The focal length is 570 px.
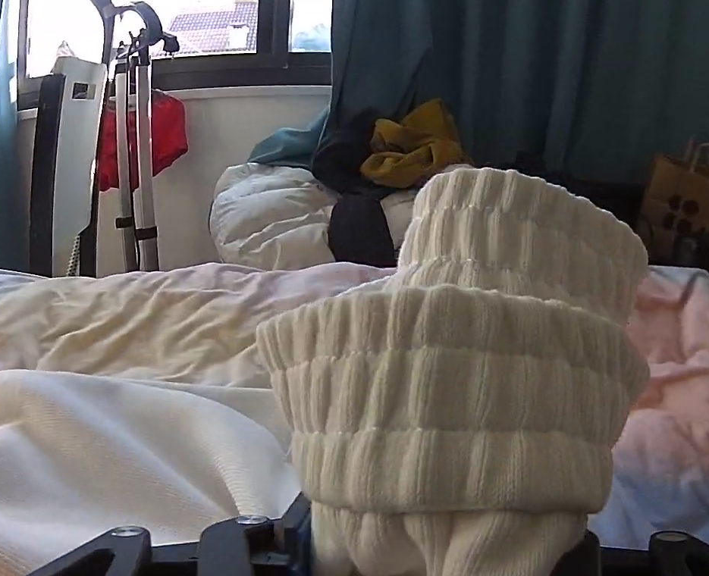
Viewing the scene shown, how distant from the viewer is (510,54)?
145.4 centimetres

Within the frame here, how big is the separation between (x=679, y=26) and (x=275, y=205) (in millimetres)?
1398

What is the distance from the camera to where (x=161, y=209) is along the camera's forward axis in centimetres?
152.5

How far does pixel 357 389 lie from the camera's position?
9.0cm

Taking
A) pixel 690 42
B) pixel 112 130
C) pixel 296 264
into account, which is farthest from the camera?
pixel 690 42

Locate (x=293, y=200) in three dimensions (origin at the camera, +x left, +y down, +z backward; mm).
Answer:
(128, -183, -1172)

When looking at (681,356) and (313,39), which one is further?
(313,39)

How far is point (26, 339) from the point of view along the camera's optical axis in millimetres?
463

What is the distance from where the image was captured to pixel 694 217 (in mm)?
1348

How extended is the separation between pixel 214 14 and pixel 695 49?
1502mm

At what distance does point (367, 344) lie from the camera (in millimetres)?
90

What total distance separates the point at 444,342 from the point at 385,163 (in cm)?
110.3

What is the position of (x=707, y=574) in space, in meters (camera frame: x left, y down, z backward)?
(-0.059, 0.046, -0.073)

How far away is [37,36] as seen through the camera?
1452mm

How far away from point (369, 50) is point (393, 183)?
457 millimetres

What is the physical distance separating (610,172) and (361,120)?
805mm

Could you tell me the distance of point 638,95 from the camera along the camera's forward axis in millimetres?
1514

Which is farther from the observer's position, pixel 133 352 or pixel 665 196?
pixel 665 196

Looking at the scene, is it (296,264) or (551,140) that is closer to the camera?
(296,264)

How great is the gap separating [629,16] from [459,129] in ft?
2.231

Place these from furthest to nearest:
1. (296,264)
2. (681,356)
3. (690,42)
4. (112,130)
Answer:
(690,42) → (112,130) → (296,264) → (681,356)

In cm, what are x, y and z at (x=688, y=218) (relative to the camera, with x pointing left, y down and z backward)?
(-90.5, -21.8, -135.8)

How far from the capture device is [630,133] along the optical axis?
1.557m
